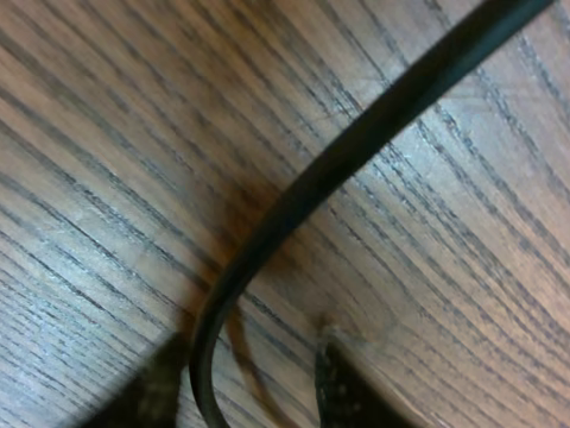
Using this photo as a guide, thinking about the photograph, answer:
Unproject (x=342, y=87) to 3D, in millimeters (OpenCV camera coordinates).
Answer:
(11, -24, 74)

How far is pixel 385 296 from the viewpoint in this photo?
0.303 ft

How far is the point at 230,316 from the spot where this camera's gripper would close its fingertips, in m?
0.01

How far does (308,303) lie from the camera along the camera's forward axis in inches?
3.60

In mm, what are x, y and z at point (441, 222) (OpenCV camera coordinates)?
(33, 2, 86)

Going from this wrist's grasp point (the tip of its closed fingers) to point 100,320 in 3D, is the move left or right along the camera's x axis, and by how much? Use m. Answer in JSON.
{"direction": "left", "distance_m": 0.036}

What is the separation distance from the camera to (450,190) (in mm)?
83

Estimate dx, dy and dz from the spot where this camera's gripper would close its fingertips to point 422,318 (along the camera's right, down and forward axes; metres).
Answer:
(0.042, -0.009, 0.001)

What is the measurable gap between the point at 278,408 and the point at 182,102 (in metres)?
0.08

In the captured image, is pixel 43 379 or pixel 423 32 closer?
pixel 423 32

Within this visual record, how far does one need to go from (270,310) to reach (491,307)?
5.2 cm

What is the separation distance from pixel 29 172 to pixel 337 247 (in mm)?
68

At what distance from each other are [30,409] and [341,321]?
0.289 feet

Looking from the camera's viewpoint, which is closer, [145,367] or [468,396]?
[145,367]

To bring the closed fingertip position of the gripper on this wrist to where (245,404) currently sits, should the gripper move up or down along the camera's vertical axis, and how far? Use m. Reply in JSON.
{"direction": "down", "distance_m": 0.017}

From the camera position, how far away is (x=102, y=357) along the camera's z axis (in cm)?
9.4

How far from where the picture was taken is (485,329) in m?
0.10

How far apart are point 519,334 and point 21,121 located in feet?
0.40

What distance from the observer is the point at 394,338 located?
9.7cm

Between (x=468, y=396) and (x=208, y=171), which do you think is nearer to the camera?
(x=208, y=171)

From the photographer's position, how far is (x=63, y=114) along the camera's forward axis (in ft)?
0.24

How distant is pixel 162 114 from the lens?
74 millimetres

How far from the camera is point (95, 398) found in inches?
3.90

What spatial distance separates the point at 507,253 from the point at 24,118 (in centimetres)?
10.6

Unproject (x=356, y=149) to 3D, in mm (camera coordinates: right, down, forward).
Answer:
(12, -11, 67)
